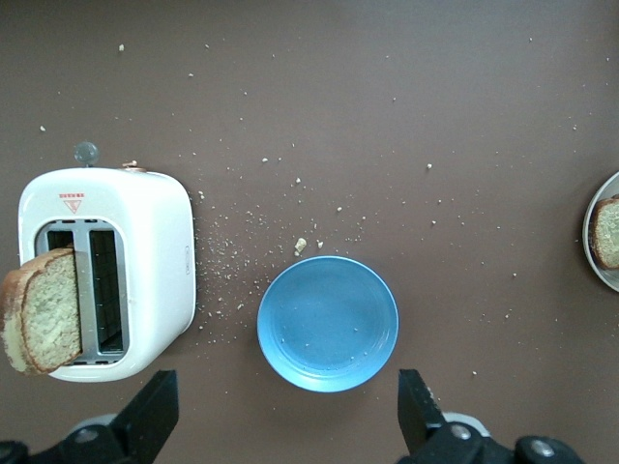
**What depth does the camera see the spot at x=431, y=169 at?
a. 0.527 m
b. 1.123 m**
a

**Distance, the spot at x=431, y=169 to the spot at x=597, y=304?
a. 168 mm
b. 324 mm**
b

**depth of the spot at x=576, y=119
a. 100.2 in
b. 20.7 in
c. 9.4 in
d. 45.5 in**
b

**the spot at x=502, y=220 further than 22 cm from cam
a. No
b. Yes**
b

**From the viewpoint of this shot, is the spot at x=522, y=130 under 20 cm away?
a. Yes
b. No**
b

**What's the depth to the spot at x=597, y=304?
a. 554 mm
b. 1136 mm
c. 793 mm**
a

